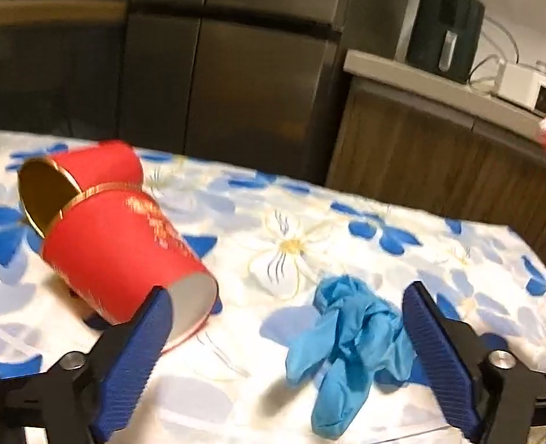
### between the surface at (430, 326) and the surface at (376, 222) which is further from camera
Tell me briefly.
the surface at (376, 222)

### Distance from camera: which is greater, the surface at (275, 236) or the surface at (386, 4)? Tell me briefly.
That would be the surface at (386, 4).

### Need depth of the surface at (371, 409) from the camera. Use cm. Tell me briefly.
Maybe 16.0 centimeters.

### What's the depth of the surface at (175, 355) in this frame? Use cm. Tell me briefly.
Around 17.0 centimeters.

### Along the viewing direction, how far away is the surface at (497, 411)? Use cm. Tell me briefly.
The depth is 5.3 centimeters.

